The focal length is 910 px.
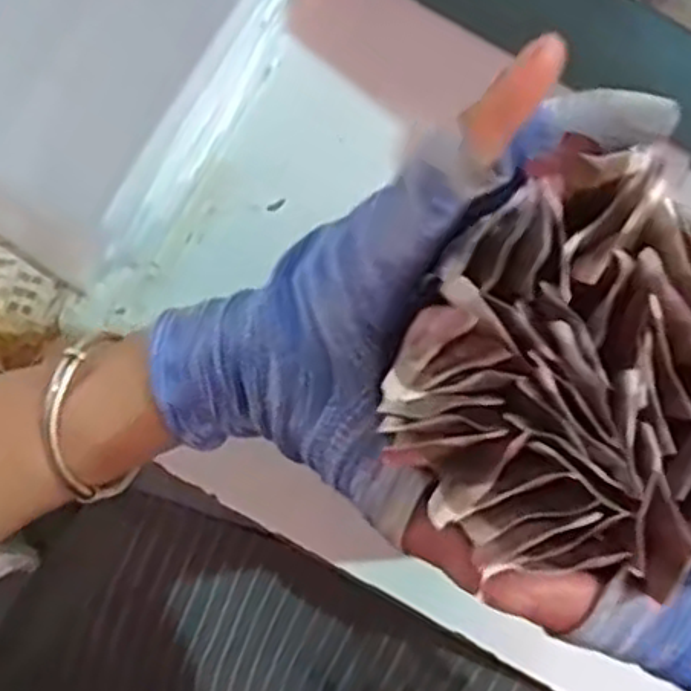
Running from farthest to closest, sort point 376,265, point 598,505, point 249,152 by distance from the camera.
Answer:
1. point 249,152
2. point 376,265
3. point 598,505

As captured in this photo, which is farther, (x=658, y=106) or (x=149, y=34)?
(x=149, y=34)

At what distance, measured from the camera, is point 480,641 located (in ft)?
1.539

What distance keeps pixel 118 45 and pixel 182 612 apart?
0.301m

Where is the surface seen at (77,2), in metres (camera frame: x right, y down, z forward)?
(-0.142, -0.183, 0.486)

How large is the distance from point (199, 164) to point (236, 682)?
0.281 metres

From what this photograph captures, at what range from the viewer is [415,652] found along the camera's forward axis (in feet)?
1.644

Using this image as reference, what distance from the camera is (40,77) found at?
482 mm

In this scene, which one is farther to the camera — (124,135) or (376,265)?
(124,135)

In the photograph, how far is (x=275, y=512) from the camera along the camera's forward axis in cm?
48.5

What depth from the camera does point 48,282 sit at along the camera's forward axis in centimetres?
49.9

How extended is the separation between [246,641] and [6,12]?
360mm

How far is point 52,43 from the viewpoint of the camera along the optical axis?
1.585ft

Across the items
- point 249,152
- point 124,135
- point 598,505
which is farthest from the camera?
point 249,152

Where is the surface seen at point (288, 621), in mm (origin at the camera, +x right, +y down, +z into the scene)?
(-31, 152, 507)

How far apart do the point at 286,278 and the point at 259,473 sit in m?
0.224

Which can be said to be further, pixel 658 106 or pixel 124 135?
pixel 124 135

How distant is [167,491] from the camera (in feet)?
1.571

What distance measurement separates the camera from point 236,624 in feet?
1.641

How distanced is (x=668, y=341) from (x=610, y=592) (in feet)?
0.204

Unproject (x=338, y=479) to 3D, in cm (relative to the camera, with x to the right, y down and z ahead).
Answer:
(-0.2, 3.8, 26.2)

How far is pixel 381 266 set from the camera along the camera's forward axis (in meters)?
0.249

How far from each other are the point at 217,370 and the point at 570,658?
0.288 metres
